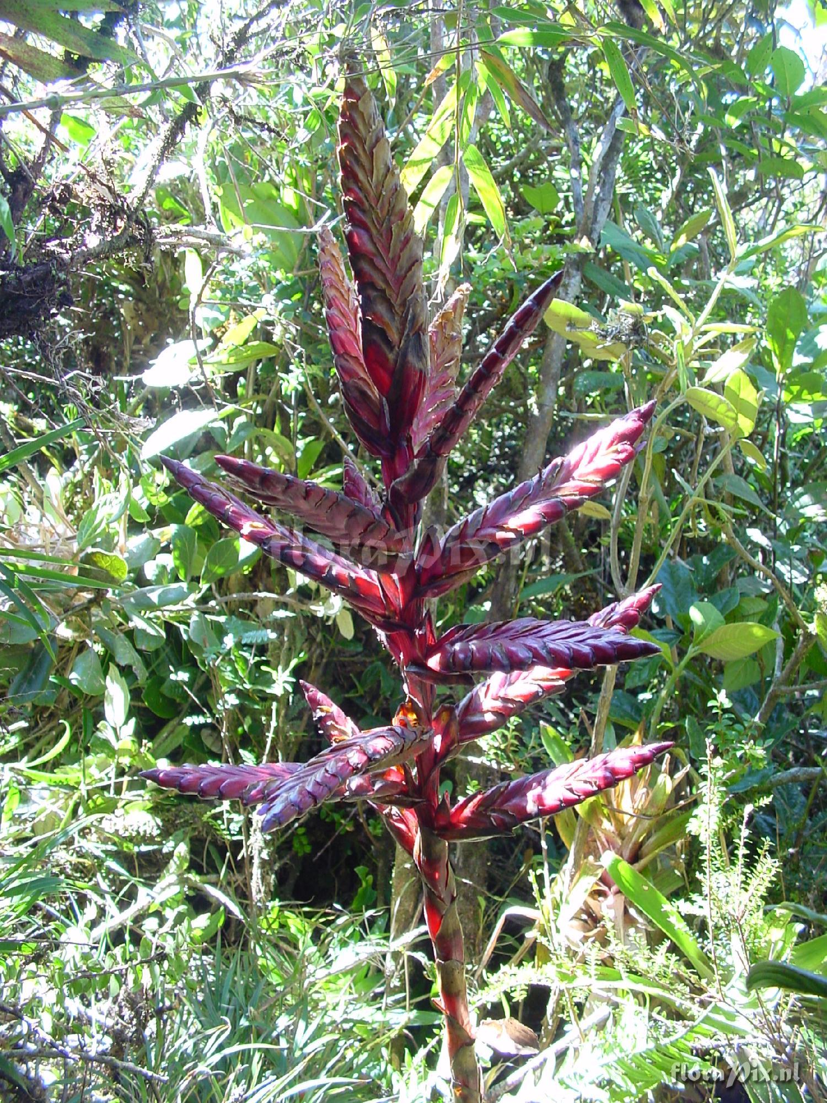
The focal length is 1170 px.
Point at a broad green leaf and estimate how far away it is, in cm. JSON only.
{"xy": [656, 910], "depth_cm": 100.7}
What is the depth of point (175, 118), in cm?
123.3
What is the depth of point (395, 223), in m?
0.659
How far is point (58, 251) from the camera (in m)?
1.124
